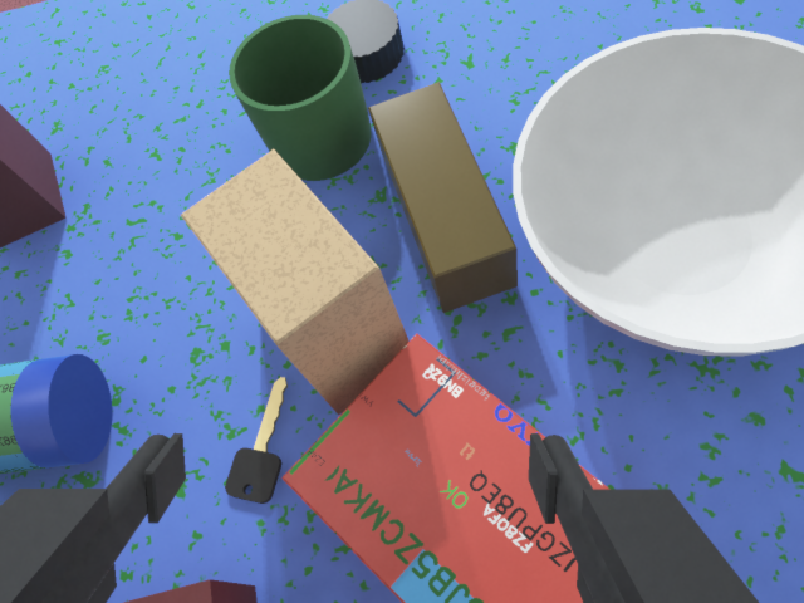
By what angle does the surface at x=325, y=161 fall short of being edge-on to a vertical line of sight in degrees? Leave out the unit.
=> 3
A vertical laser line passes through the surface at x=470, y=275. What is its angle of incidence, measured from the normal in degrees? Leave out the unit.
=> 90
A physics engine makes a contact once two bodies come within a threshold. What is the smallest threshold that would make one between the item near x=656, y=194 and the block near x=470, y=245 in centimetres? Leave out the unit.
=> 0.6
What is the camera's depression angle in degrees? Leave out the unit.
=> 63
